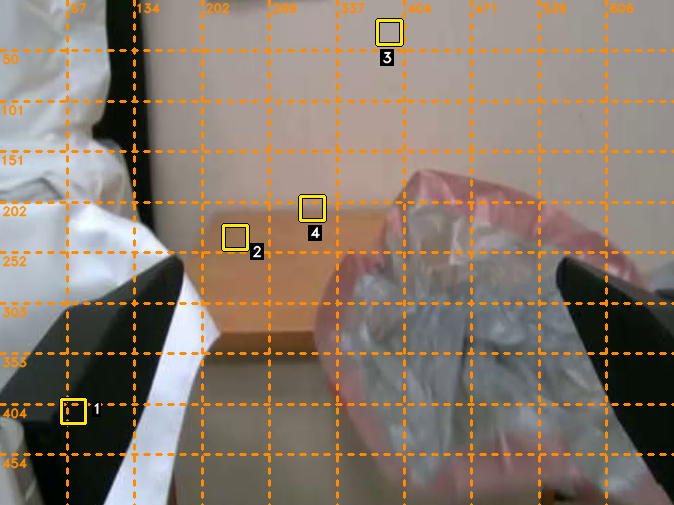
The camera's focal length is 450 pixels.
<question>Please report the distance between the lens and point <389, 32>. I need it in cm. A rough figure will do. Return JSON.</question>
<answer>{"value_cm": 65}</answer>
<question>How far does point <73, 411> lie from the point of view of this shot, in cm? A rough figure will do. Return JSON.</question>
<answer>{"value_cm": 8}</answer>
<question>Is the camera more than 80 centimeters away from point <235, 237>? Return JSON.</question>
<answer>{"value": false}</answer>
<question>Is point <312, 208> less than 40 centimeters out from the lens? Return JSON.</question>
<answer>{"value": false}</answer>
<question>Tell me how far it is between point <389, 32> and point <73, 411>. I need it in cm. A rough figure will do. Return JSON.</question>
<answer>{"value_cm": 64}</answer>
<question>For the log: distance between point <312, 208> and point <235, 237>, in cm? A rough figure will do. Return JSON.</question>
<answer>{"value_cm": 15}</answer>
